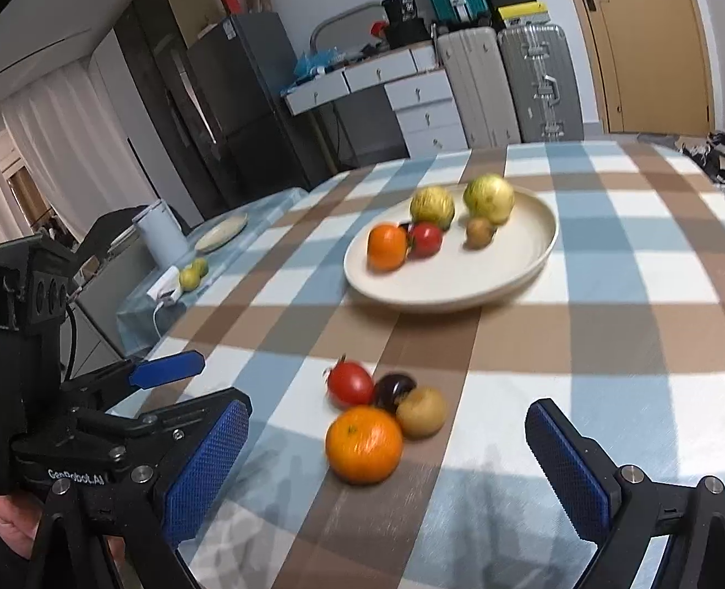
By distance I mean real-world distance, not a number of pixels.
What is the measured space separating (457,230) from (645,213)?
20.7 centimetres

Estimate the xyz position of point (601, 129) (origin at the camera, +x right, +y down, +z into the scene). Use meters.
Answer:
(1.520, -1.109, 1.594)

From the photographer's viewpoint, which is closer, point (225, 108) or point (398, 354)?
point (398, 354)

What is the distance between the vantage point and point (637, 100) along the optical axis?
4.356 ft

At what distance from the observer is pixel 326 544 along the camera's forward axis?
0.144m

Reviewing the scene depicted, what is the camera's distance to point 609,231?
249 mm

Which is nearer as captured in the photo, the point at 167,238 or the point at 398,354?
the point at 398,354

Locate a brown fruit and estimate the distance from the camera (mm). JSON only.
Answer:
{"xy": [421, 413], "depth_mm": 167}

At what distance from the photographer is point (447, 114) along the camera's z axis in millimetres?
1574

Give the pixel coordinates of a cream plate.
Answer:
(481, 280)

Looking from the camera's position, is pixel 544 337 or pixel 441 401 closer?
pixel 441 401

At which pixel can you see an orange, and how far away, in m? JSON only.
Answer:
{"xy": [365, 442], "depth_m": 0.155}

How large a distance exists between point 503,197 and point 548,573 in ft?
0.970

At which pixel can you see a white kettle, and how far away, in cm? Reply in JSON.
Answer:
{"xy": [161, 234], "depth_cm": 101.7}

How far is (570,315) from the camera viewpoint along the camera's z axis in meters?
0.201

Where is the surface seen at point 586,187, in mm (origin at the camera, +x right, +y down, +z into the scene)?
(260, -130, 320)

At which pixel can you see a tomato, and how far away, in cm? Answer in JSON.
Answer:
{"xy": [350, 383], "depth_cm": 20.1}

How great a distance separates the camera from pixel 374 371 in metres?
0.233

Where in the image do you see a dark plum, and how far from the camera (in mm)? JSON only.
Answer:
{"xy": [393, 390], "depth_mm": 189}

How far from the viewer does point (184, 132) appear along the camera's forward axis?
2.283 meters

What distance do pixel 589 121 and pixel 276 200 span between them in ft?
6.496

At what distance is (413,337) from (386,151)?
230.5cm

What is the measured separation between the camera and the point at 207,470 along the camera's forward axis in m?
0.078
